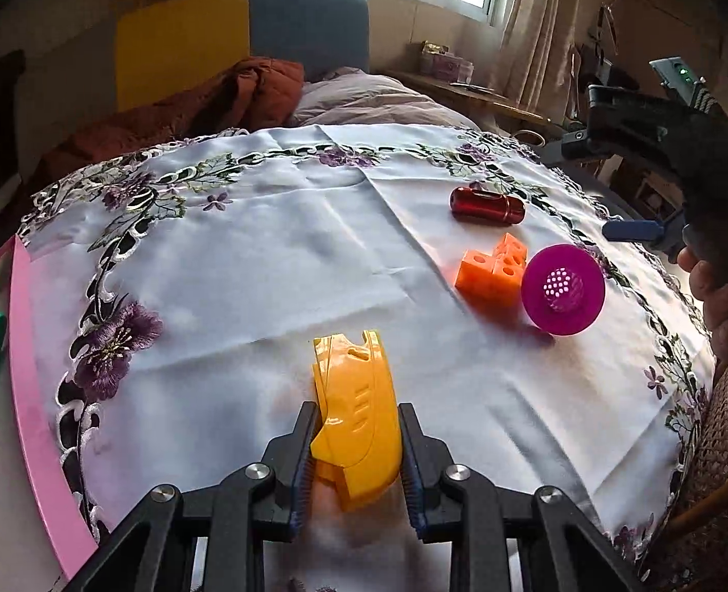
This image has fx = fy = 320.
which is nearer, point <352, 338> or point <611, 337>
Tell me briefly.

That would be point <352, 338>.

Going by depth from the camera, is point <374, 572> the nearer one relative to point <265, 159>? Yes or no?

yes

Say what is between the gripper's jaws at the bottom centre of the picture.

It is a glossy yellow plastic object with an angular, notched shape.

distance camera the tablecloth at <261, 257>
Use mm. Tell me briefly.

I'd say 183mm.

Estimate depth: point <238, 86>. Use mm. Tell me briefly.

471mm from the camera.

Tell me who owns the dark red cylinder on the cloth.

I can't tell from the photo who owns it.

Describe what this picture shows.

A black gripper holds a yellow plastic object over a white cloth with purple flower embroidery, with a few small colourful objects on the cloth and a bed in the background.

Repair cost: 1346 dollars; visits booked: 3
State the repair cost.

1346 dollars

